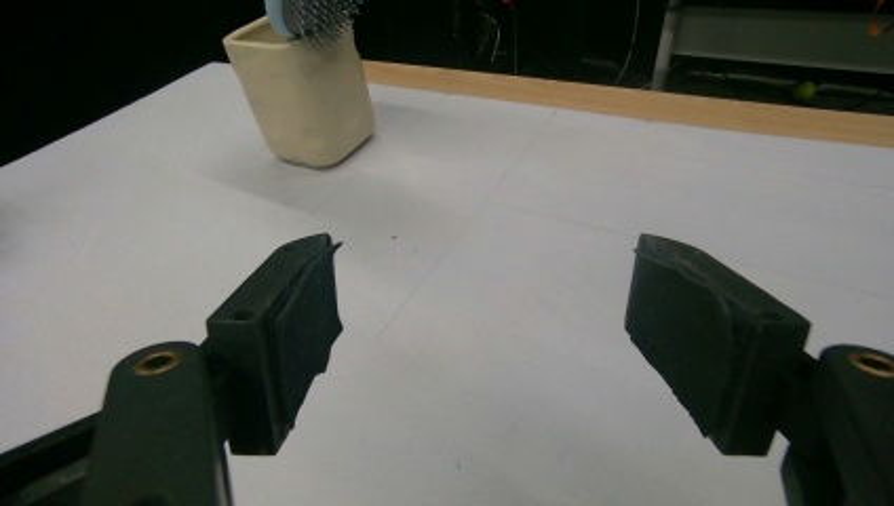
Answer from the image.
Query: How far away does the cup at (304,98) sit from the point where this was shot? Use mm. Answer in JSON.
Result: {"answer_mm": 347}
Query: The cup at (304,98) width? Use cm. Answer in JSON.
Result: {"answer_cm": 9.7}
